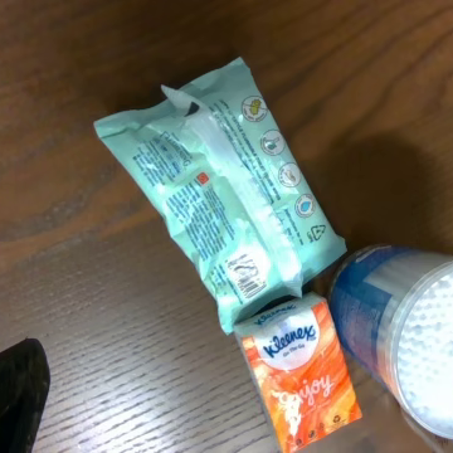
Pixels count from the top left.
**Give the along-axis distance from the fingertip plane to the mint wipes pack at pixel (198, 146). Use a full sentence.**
Along the tool axis, the mint wipes pack at pixel (198, 146) sits beyond the tool tip by 0.126 m.

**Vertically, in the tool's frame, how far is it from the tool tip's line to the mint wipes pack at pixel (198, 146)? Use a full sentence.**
In the end effector frame, the vertical misalignment between the approach axis and the mint wipes pack at pixel (198, 146) is 0.023 m up.

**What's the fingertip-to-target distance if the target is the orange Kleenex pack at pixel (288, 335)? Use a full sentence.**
From the end effector fingertips to the orange Kleenex pack at pixel (288, 335) it is 0.124 m.

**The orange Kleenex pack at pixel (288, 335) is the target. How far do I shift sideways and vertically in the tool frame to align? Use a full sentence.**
To line the gripper up with the orange Kleenex pack at pixel (288, 335) in its own frame, it should move 0.022 m to the right and 0.071 m down.

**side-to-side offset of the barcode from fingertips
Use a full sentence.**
Measured left/right from the fingertips, the barcode sits 0.002 m to the left.

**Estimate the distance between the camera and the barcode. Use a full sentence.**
In camera coordinates, the barcode has a depth of 0.218 m.

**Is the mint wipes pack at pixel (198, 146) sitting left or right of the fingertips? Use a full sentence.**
To center on the mint wipes pack at pixel (198, 146), the arm must translate left.

